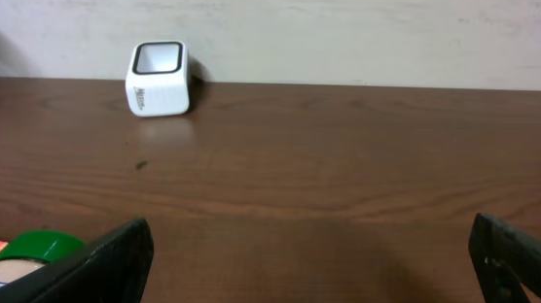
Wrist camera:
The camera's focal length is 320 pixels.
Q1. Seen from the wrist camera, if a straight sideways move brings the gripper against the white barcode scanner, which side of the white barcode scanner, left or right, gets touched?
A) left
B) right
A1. B

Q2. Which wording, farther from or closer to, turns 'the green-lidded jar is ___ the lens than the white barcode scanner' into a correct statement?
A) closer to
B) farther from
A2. A

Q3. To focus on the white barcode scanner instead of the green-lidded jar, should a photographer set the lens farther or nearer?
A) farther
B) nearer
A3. A

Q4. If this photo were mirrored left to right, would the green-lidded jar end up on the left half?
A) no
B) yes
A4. A

